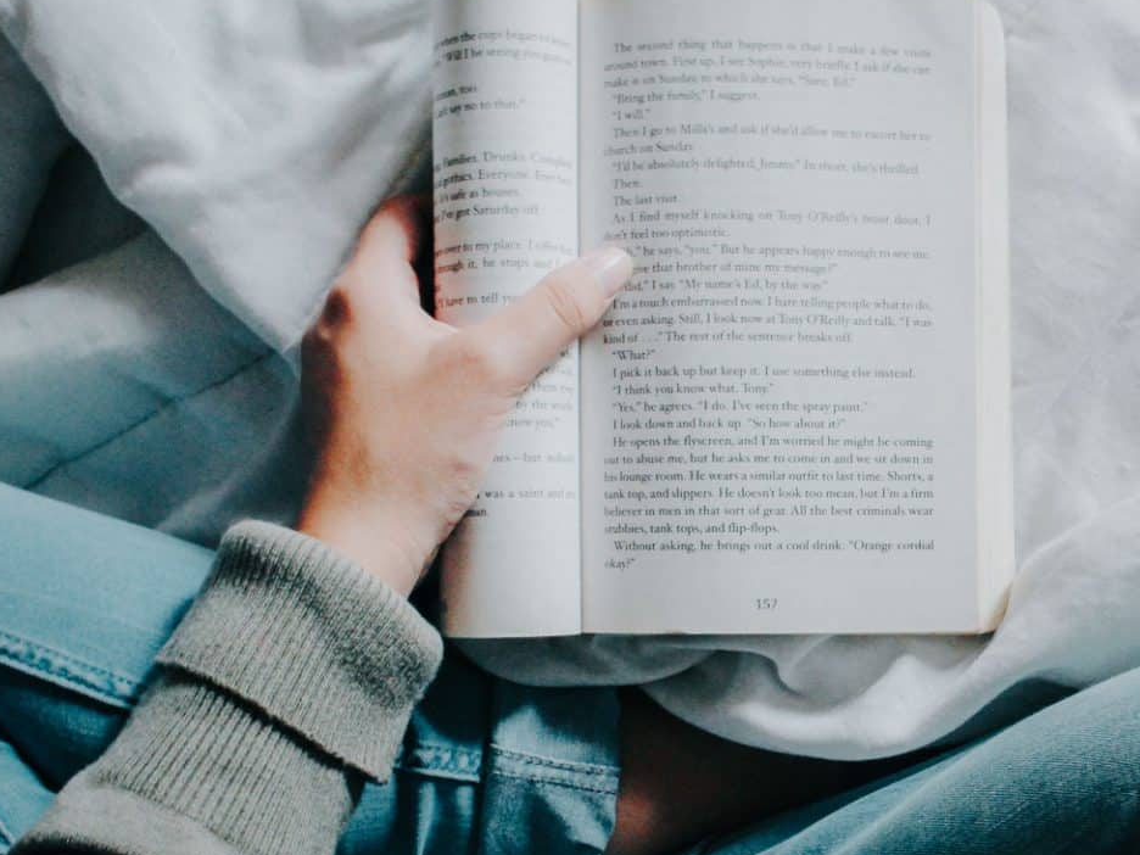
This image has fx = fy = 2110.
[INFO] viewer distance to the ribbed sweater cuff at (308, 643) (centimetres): 64
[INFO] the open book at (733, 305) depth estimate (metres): 0.70
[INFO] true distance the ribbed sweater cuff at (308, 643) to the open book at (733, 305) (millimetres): 182
